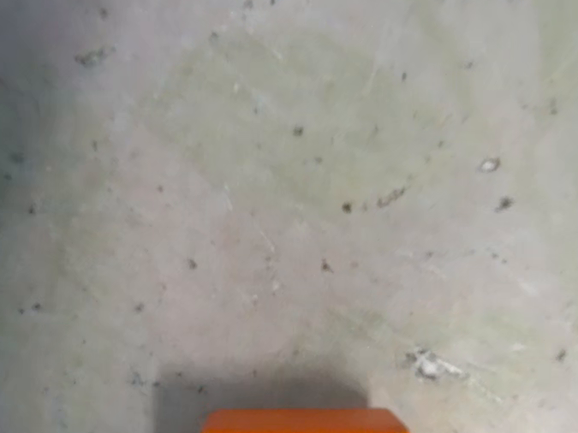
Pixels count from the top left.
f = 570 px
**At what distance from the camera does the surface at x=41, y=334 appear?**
9cm.

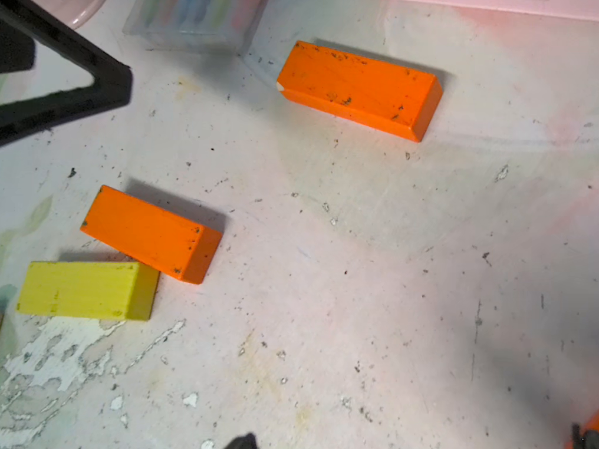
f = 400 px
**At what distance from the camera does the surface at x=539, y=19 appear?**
17cm.

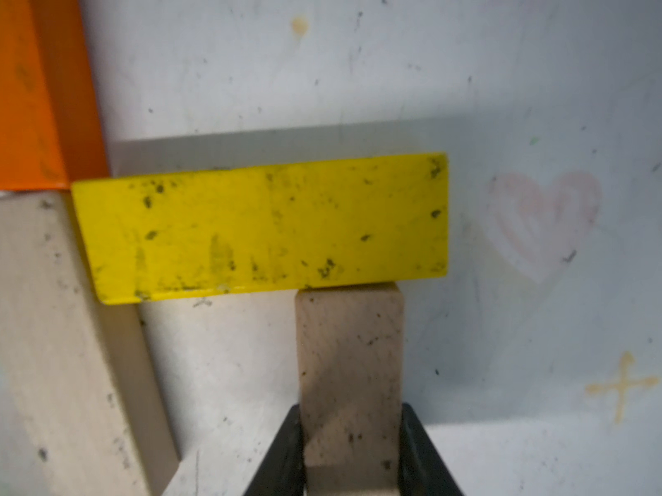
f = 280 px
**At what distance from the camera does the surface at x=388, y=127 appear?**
8cm.

